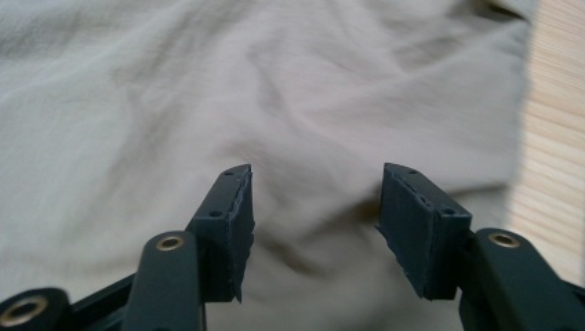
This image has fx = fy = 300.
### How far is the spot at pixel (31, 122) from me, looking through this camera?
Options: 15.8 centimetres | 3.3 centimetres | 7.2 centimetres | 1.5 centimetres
15.8 centimetres

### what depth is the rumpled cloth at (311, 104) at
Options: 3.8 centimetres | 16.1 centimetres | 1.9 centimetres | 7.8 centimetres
16.1 centimetres

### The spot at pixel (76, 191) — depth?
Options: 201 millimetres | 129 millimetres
129 millimetres

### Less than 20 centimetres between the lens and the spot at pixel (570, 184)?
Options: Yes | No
Yes

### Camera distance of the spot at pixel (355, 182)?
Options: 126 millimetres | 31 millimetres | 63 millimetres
126 millimetres

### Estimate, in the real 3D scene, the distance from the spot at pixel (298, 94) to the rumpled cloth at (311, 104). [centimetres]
0.9 centimetres

